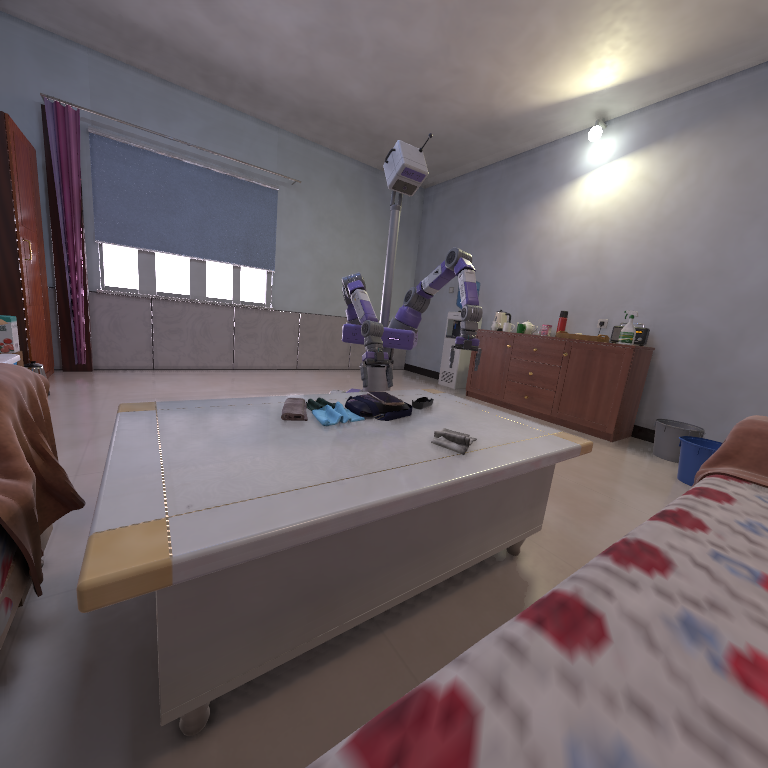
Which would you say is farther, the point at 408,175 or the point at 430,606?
the point at 408,175

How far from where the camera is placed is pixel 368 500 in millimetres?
617

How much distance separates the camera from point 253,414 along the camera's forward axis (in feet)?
3.39

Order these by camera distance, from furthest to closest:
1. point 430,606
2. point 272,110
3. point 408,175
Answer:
point 272,110, point 408,175, point 430,606

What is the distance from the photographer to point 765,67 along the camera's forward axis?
7.532ft

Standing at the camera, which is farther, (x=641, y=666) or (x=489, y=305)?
(x=489, y=305)

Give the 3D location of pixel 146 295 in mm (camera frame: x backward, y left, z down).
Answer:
(-3403, 2424, -903)

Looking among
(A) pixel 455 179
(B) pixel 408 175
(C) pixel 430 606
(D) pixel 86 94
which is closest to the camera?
(C) pixel 430 606

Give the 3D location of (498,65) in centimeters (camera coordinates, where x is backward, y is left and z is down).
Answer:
(-257.2, -88.3, -245.7)

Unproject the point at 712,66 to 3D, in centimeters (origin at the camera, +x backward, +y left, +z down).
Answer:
(-237.7, -234.2, -226.4)

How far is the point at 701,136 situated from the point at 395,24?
2.45 m

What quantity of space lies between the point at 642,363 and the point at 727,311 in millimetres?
622

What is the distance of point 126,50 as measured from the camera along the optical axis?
2.83 meters

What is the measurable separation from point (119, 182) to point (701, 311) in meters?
5.15

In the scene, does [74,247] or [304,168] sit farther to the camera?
[304,168]

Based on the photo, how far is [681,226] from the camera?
2.68 meters

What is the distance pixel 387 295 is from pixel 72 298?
3.04 metres

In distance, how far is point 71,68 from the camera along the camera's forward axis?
2818 mm

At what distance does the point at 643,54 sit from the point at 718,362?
227.1cm

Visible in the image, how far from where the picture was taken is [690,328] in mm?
2648

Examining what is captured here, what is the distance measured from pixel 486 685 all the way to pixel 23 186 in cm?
382.7

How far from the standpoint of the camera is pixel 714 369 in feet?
8.34

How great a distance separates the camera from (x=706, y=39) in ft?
7.14
